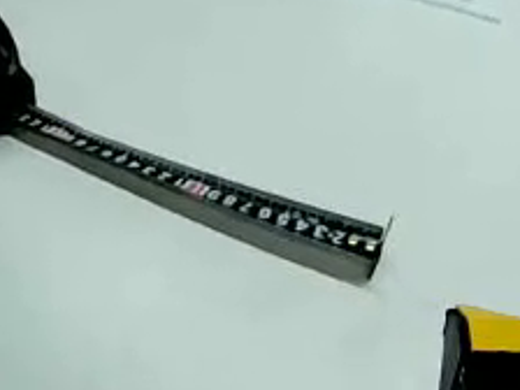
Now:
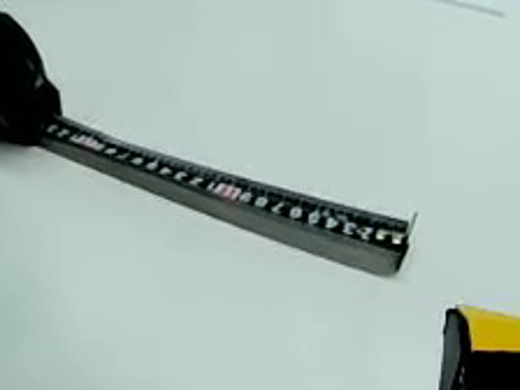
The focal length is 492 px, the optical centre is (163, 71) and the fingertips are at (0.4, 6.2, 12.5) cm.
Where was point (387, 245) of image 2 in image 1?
[360, 251]
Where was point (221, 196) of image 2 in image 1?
[189, 192]
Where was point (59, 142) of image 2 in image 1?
[31, 132]
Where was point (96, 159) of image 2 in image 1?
[66, 150]
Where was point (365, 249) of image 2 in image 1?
[336, 254]
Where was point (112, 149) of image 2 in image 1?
[82, 141]
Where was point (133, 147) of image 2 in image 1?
[103, 139]
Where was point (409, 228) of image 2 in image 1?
[384, 234]
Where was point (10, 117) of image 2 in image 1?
out of view
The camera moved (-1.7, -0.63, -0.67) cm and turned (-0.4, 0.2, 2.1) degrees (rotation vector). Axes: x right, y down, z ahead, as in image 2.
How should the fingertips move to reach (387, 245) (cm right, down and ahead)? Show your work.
In image 1: (360, 251)
Lens distortion: too large to triangulate
Estimated depth ≈ 21.4 cm
Right of the camera ≈ 11.1 cm
Down from the camera ≈ 8.6 cm
Offset = (right, down, depth) - fingertips = (11.1, 8.6, 21.4) - (0.4, 6.2, 12.5) = (10.7, 2.4, 8.9) cm
If I closed now, would that point be between the fingertips? no
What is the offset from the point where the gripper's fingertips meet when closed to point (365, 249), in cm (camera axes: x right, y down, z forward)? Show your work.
In image 1: (336, 254)
Lens distortion: too large to triangulate
Estimated depth ≈ 21.9 cm
Right of the camera ≈ 10.1 cm
Down from the camera ≈ 8.9 cm
Offset = (right, down, depth) - fingertips = (10.1, 8.9, 21.9) - (0.4, 6.2, 12.5) = (9.7, 2.7, 9.4) cm
If I closed now, would that point be between the fingertips? no
